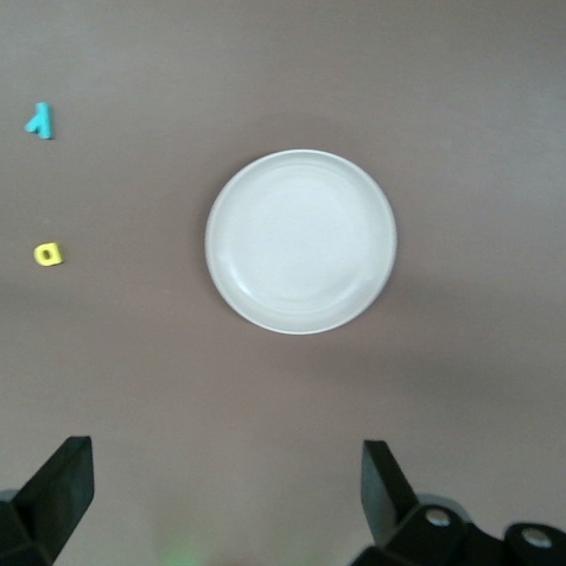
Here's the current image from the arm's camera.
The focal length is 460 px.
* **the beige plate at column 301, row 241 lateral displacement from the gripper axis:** 5.8 cm to the right
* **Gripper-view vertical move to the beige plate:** Up
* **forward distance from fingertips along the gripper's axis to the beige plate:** 34.9 cm
